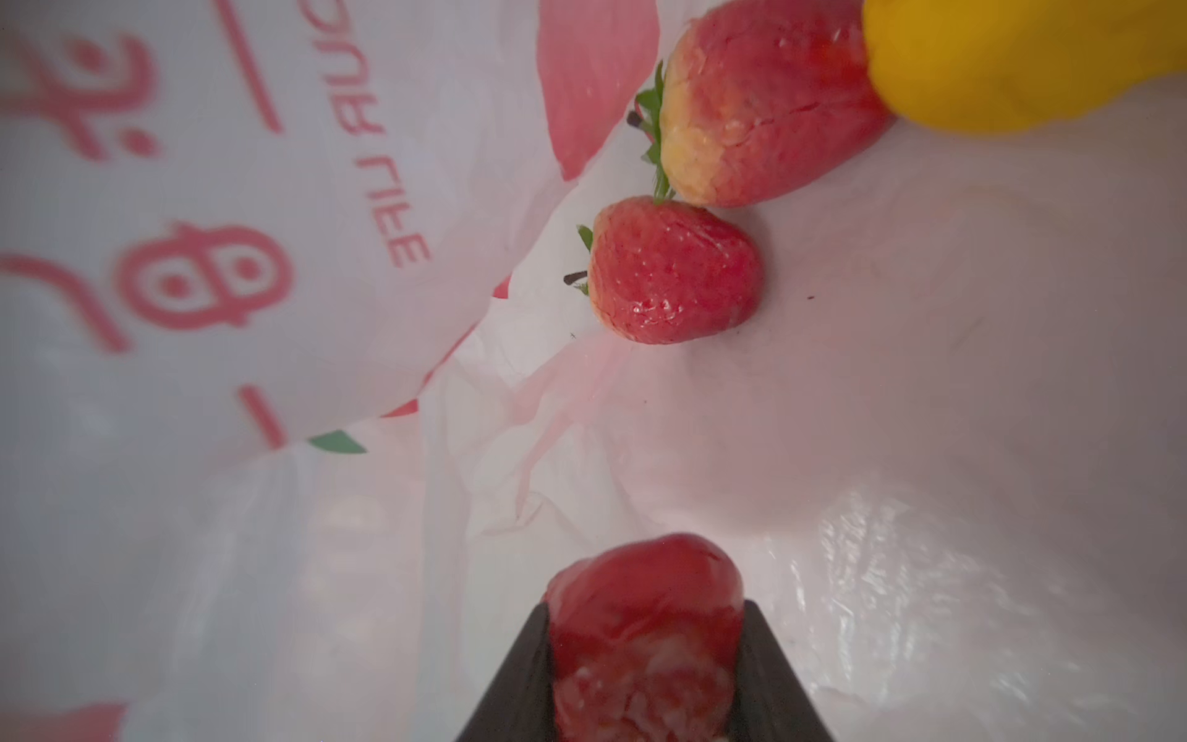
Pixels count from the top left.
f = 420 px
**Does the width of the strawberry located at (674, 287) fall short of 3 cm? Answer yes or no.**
no

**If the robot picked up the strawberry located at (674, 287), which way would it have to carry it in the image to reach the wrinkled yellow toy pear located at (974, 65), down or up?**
up

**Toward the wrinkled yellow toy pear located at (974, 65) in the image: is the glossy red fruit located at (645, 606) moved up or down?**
up

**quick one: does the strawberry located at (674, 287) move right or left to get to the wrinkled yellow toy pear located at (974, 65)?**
right

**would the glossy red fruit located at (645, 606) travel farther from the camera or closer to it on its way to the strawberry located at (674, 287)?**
farther

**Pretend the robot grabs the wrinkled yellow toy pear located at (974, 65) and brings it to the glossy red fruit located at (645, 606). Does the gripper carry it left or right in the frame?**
left

